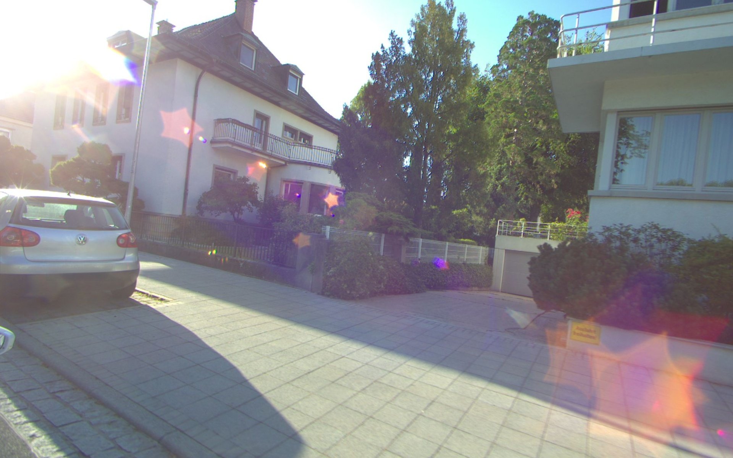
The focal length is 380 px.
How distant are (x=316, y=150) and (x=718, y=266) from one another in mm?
17646

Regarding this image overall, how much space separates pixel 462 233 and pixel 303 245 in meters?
16.5

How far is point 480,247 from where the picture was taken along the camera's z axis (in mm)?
18643

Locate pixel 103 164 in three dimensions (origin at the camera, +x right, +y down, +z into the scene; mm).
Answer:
(-10954, -2970, 15573)

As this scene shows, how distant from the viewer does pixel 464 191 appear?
14926mm

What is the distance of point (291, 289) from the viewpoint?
25.3ft

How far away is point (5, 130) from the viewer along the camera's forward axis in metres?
30.7

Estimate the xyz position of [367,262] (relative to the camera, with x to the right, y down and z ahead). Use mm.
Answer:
(-18, 435, 7397)

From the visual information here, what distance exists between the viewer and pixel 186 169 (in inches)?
649

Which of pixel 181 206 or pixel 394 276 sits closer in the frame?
pixel 394 276

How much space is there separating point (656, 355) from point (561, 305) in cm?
120

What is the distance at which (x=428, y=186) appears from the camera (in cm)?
1357

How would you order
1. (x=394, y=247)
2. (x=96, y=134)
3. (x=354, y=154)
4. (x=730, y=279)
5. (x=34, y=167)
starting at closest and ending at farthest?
1. (x=730, y=279)
2. (x=394, y=247)
3. (x=354, y=154)
4. (x=96, y=134)
5. (x=34, y=167)

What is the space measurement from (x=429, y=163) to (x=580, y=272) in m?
10.7

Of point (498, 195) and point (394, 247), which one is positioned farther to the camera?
point (498, 195)

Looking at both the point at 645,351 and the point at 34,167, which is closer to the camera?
the point at 645,351

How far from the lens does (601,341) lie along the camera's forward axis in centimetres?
510

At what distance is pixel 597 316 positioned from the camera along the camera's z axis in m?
5.30

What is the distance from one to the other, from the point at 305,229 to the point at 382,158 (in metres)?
6.22

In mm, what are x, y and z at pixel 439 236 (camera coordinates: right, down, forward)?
(3476, -157, 18226)

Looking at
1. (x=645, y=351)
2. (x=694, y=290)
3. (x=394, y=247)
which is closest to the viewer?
(x=645, y=351)

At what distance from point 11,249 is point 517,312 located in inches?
334

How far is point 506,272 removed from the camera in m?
19.6
